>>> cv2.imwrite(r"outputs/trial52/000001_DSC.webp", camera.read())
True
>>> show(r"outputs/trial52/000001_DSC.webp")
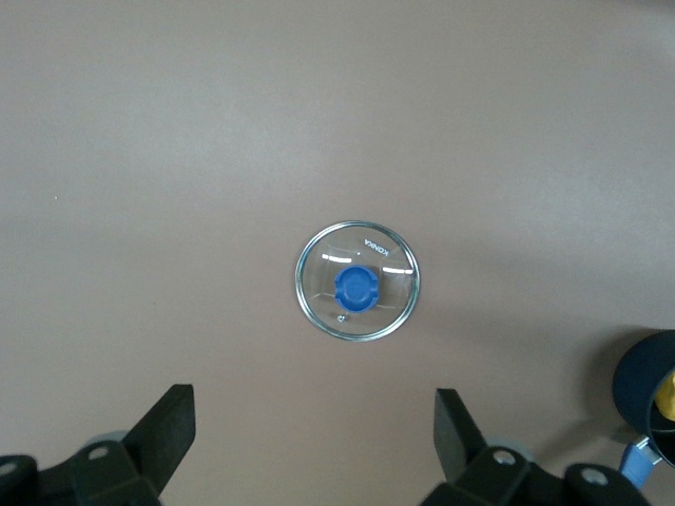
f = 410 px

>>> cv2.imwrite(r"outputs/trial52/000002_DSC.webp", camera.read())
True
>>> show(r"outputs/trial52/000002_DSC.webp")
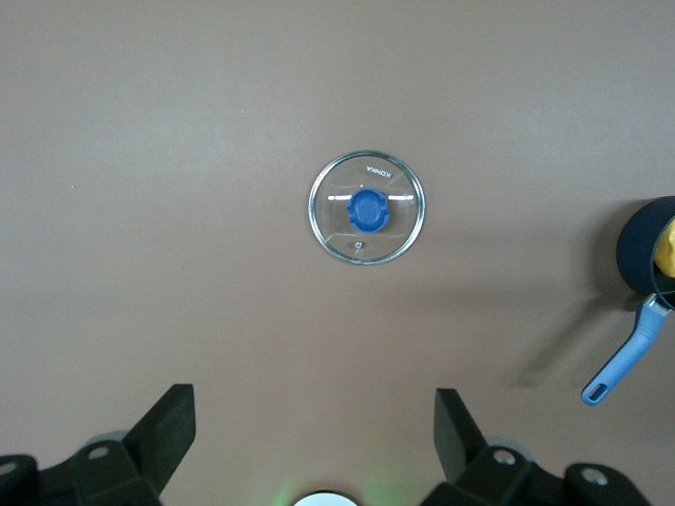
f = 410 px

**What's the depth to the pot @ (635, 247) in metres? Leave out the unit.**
0.576

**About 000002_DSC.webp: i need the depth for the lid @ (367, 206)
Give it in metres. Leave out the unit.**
0.562

